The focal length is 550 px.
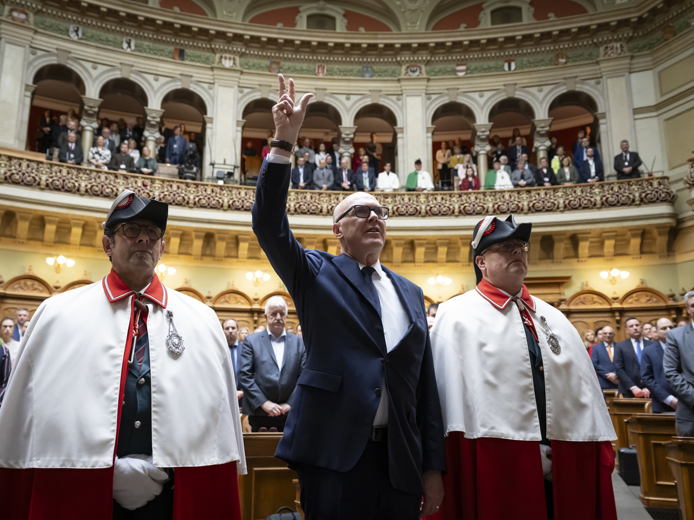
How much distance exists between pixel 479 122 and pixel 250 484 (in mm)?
12936

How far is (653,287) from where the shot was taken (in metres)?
12.2

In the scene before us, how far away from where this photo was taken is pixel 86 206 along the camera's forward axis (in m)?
11.4

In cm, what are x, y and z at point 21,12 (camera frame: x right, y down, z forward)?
(-758, -577, 1266)

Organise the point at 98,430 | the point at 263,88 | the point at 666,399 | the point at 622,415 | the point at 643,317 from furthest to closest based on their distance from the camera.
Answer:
1. the point at 263,88
2. the point at 643,317
3. the point at 622,415
4. the point at 666,399
5. the point at 98,430

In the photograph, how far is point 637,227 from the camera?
12197mm

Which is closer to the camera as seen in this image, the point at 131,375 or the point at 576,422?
the point at 131,375

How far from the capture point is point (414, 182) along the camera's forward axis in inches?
533

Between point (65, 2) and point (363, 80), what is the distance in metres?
7.54

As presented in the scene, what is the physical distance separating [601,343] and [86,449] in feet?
24.6

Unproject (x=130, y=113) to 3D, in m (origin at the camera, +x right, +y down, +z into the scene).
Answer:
(-6.34, -4.30, 15.96)

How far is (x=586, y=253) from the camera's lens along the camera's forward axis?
12.7m

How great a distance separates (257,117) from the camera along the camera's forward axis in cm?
1663

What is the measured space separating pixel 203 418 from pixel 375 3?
16.3 meters

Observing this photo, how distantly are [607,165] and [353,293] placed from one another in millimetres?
13380

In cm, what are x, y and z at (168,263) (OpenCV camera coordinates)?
(-404, 8, 1234)

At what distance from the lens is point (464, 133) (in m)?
17.2

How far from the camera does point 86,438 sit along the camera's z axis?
1589 mm

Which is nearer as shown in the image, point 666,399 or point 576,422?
point 576,422

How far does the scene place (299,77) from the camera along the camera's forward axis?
14848mm

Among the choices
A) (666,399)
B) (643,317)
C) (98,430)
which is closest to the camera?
(98,430)

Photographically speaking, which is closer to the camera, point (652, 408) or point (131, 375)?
point (131, 375)

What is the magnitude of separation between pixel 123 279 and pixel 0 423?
0.57 meters
